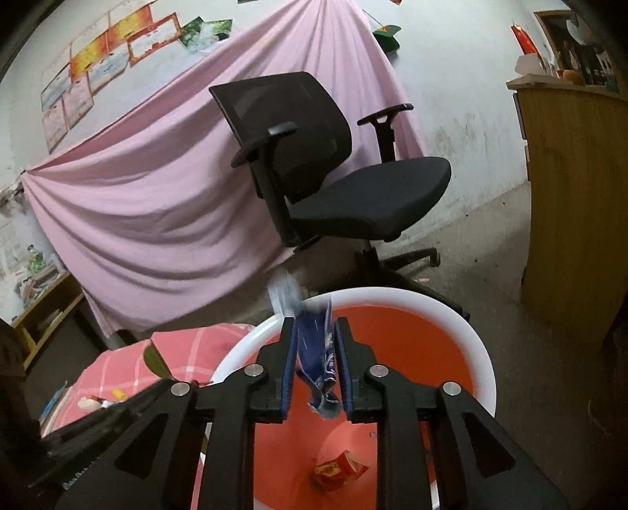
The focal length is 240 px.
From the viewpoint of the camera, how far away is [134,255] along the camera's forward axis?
0.835 metres

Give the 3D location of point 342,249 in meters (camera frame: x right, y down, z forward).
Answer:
(0.147, -0.058, 1.144)

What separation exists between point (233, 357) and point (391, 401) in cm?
23.6

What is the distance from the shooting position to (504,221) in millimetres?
1029

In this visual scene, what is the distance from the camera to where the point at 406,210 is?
1.452 feet

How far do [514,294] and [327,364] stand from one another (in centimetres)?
94.5

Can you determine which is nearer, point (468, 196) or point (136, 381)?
point (136, 381)

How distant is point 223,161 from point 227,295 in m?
0.603

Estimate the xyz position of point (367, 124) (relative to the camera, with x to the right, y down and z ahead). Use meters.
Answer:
(0.235, -0.571, 0.868)

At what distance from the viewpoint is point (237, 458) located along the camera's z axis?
0.138ft

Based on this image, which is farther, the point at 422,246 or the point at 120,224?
the point at 422,246

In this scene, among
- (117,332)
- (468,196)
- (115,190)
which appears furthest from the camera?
(468,196)

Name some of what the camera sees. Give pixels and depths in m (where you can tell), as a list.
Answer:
- black office chair [366,199]: 0.493 m
- wooden cabinet [577,204]
- pink hanging sheet [157,188]: 0.792 m
- red carton [339,468]

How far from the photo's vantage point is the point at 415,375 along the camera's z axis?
0.817ft

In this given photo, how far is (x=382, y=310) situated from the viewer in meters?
0.271

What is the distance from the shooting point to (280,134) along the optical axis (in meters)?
0.388

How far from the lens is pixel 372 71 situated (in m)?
0.800

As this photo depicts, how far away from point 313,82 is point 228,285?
2.968ft
